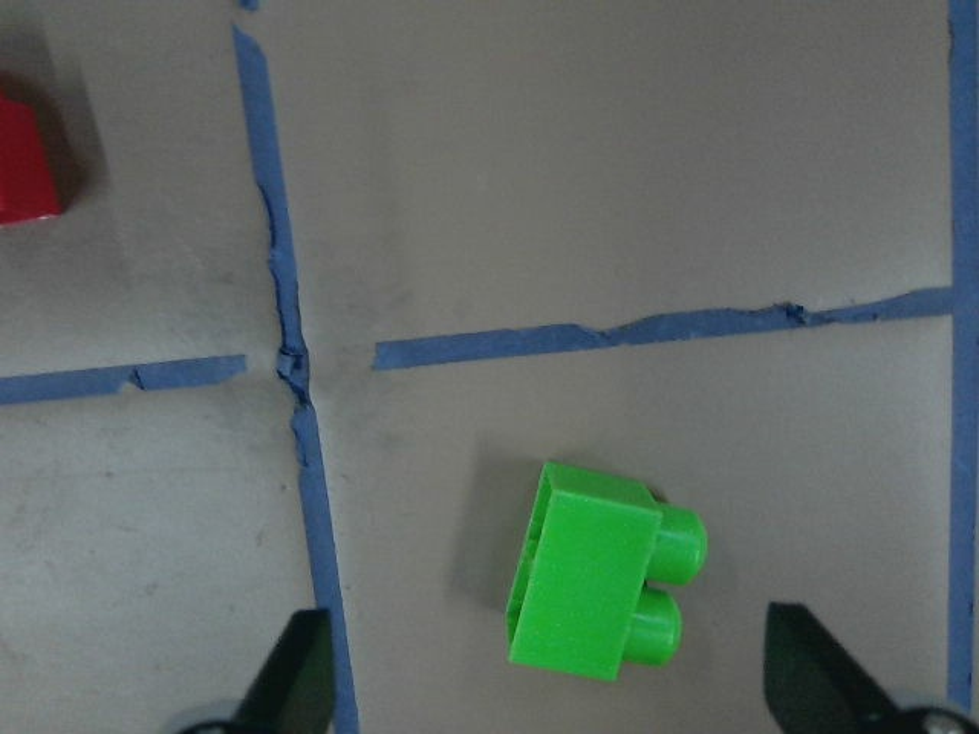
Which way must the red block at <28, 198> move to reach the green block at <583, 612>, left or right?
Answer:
right
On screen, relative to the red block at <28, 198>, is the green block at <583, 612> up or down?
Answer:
down
